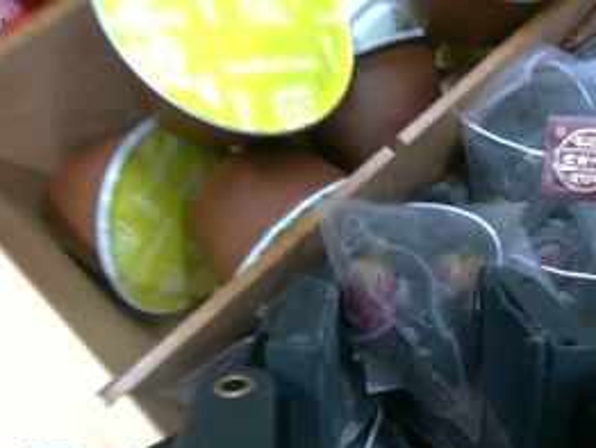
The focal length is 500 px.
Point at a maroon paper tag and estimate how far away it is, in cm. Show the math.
Location: (590, 158)
Endpoints: (584, 198), (590, 119)
Apparent size = sqrt((590 - 584)^2 + (198 - 119)^2) = 79 px
Physical size ≈ 1.9 cm
Depth = focal length * physical size / apparent size = 500 * 1.9 / 79 = 12.0 cm
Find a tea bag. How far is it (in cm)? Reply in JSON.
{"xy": [410, 308], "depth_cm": 8.7}
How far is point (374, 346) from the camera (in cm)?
9.0
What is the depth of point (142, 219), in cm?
11.9
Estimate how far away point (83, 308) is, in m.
0.103
